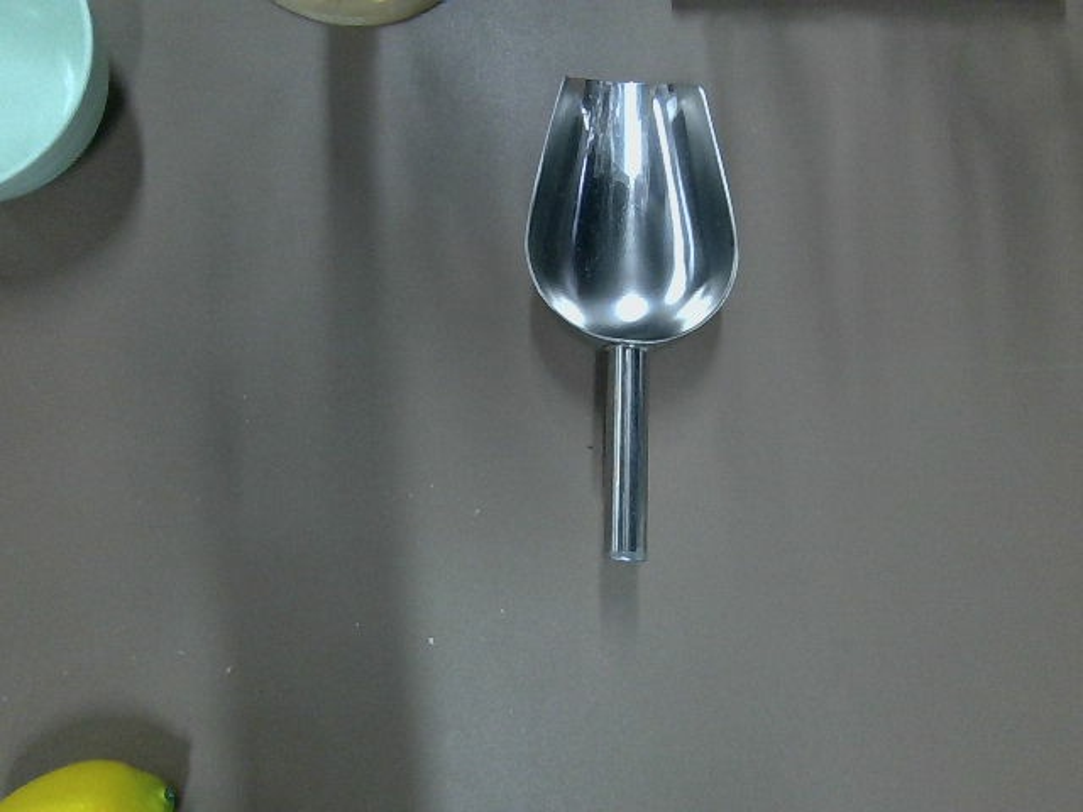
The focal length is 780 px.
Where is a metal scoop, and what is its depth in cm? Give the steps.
Position in the image: (630, 237)
Endpoints: (632, 82), (632, 562)
Size in pixels = 562 - 82 = 480 px
Actual size: about 23.1 cm
Depth = focal length * actual size / size in pixels = 780 * 23.1 / 480 = 37.5 cm
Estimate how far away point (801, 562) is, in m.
0.387
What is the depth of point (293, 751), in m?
0.372
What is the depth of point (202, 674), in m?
0.372
